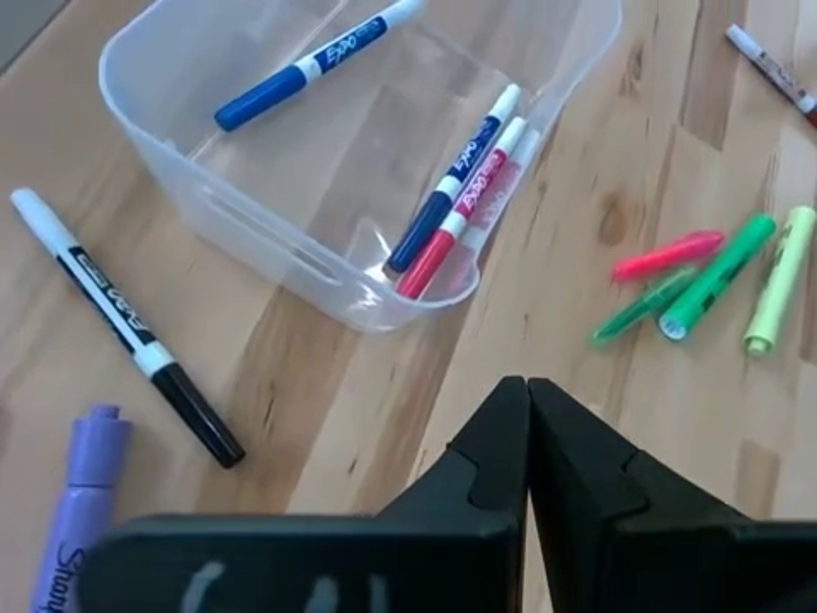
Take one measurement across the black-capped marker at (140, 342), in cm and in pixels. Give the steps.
Physical span: about 13.8 cm
Endpoints: (15, 191), (239, 462)
Span in pixels = sqrt((239 - 15)^2 + (462 - 191)^2) = 352 px
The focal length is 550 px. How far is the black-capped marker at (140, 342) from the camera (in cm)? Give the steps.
Distance = focal length * physical span / span in pixels = 550 * 13.8 / 352 = 21.6 cm
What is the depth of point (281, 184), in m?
0.26
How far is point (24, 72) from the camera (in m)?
0.23
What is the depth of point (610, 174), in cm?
34.1
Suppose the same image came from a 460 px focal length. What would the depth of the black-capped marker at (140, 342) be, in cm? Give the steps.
Distance = focal length * physical span / span in pixels = 460 * 13.8 / 352 = 18.0 cm
